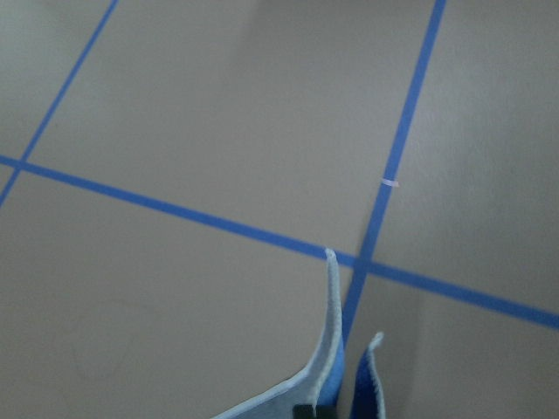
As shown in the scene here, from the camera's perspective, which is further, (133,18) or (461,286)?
(133,18)

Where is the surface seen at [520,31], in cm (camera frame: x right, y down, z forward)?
(21.3, -15.7, 35.7)

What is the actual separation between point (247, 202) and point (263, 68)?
0.150 metres

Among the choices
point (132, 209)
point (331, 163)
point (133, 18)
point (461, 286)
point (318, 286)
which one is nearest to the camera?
point (461, 286)

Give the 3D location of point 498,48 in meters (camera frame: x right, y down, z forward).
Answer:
(0.193, -0.142, 0.357)

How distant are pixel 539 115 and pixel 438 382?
0.225 m

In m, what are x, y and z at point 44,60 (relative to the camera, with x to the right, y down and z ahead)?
(-0.305, -0.191, 0.521)

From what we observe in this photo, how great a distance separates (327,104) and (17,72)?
42.5cm

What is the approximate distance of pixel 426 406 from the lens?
0.274 meters

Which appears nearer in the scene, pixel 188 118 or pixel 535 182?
pixel 535 182

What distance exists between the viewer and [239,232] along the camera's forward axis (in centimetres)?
35.8

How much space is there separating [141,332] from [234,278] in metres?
0.094

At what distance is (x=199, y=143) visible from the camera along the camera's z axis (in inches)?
15.99

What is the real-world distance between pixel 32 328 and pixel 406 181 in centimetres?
36.6

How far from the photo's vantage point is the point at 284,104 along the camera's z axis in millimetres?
396

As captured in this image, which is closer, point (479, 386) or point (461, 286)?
point (479, 386)

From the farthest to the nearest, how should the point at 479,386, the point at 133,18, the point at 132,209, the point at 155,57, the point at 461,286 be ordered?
the point at 133,18
the point at 155,57
the point at 132,209
the point at 461,286
the point at 479,386

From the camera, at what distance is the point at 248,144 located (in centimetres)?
39.0

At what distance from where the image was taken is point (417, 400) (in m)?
0.277

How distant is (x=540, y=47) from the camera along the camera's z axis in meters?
0.347

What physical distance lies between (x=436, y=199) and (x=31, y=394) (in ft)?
1.267

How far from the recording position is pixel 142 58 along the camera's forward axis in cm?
47.4

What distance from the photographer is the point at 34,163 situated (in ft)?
1.502
